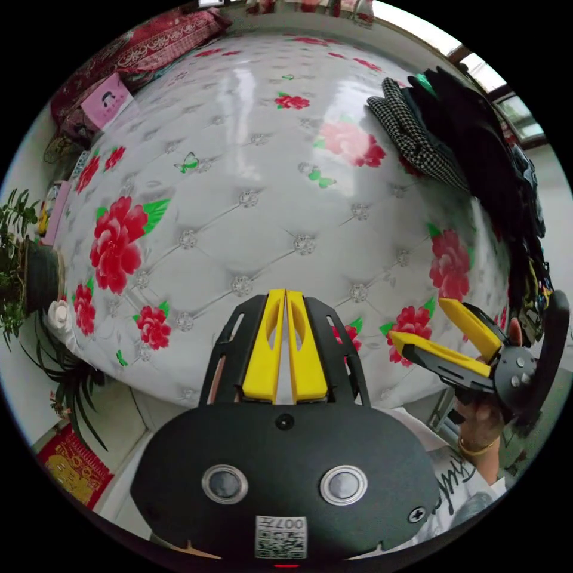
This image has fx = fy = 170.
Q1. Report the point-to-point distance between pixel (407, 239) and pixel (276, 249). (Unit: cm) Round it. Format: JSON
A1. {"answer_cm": 32}

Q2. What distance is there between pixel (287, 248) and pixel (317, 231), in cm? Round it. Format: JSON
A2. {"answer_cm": 7}

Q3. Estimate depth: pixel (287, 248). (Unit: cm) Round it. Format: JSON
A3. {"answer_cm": 32}

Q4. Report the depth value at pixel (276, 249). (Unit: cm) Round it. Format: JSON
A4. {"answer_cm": 32}

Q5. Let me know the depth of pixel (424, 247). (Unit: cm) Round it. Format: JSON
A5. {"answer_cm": 34}

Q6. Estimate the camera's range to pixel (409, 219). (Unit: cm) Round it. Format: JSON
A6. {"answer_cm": 34}

